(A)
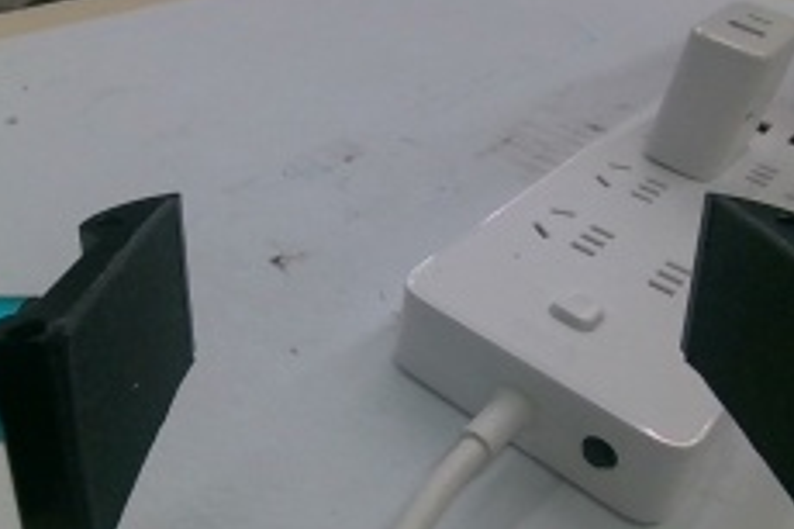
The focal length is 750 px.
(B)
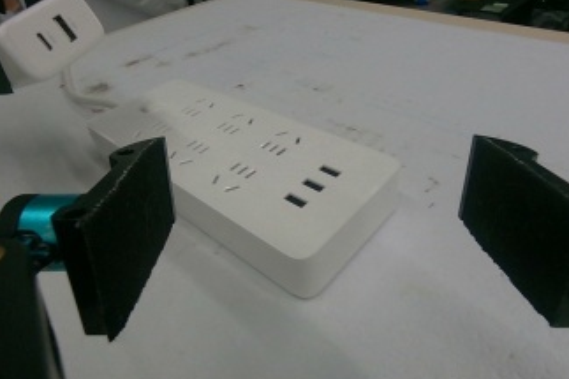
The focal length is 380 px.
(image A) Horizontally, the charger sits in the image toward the right.
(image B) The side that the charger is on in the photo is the left.
